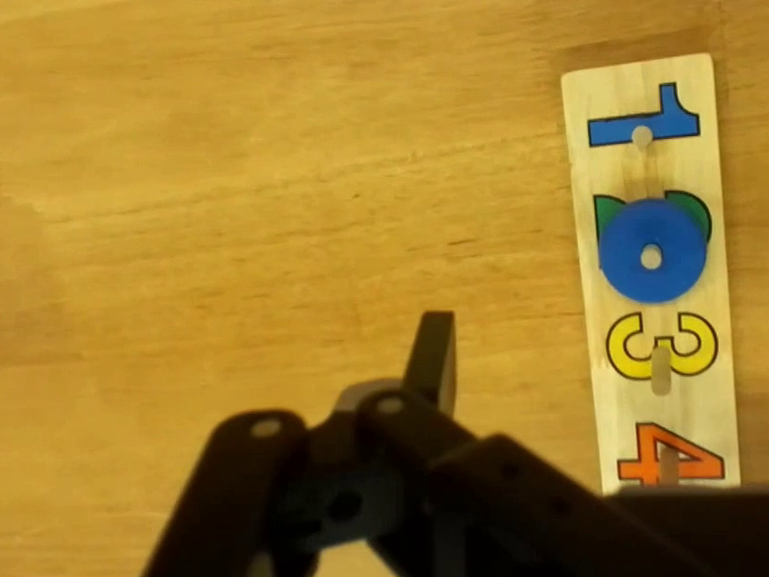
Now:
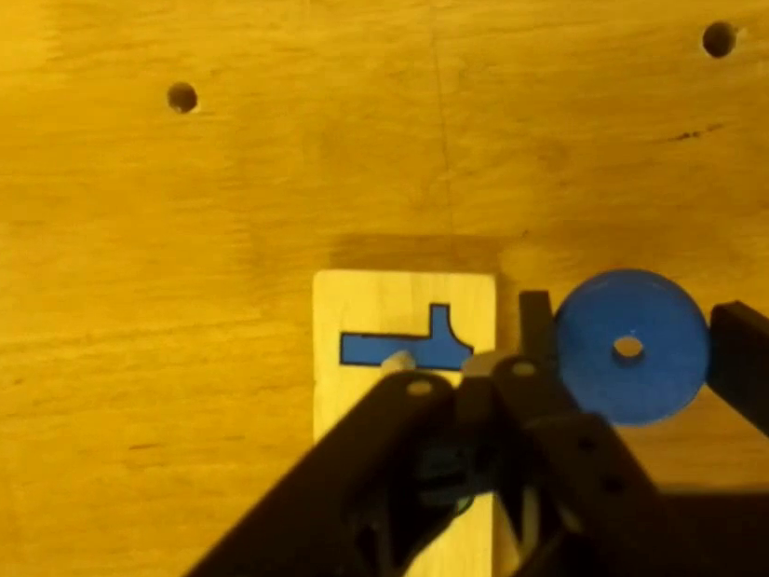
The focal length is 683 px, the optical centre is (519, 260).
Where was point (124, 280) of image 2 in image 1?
[442, 106]
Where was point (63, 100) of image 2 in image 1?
out of view
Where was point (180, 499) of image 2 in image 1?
[490, 282]
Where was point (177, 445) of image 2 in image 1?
[487, 239]
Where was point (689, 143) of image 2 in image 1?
out of view
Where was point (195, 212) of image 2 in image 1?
[502, 46]
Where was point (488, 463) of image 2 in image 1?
on the gripper
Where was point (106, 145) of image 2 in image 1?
out of view
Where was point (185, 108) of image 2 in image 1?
out of view
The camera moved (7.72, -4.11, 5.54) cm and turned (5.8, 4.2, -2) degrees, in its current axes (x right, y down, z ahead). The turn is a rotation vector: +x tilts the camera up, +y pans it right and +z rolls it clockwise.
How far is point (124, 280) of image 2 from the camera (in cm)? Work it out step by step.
In image 1: (442, 106)
Lens distortion: small
With the camera's turn undone = (442, 106) rotated by (-5.8, -4.2, 2) degrees = (397, 173)
Shift in x = 397 - 124 = 273 px
Pixels from centre = 397 - 519 = -122 px
Depth = (focal length × move right - pixels from centre × move ahead) / shift = (683 × 7.72 - (-122) × 5.54) / 273 = (5272.76 - (-675.88)) / 273 = 5948.64 / 273 = 21.8 cm
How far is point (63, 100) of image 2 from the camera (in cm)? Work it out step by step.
In image 1: out of view, so can't triangulate
Depth ≈ 21.5 cm
